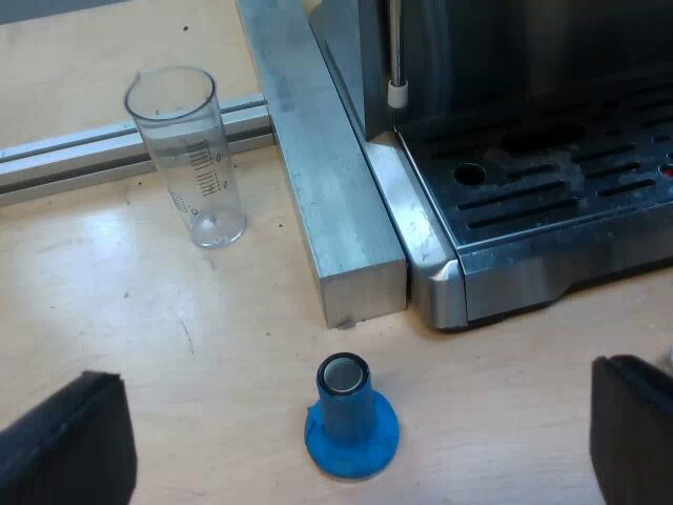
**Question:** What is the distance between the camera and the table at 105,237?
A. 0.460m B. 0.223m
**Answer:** A.

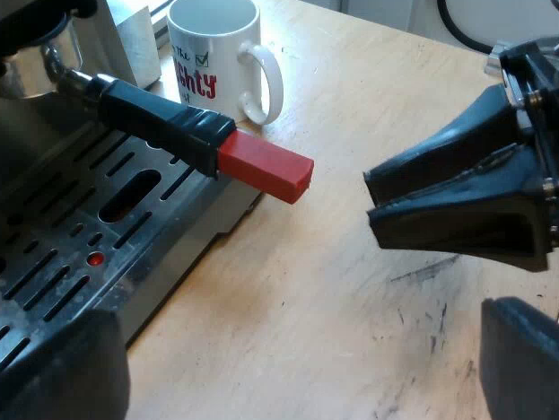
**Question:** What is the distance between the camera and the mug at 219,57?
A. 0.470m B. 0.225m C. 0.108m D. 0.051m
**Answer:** A.

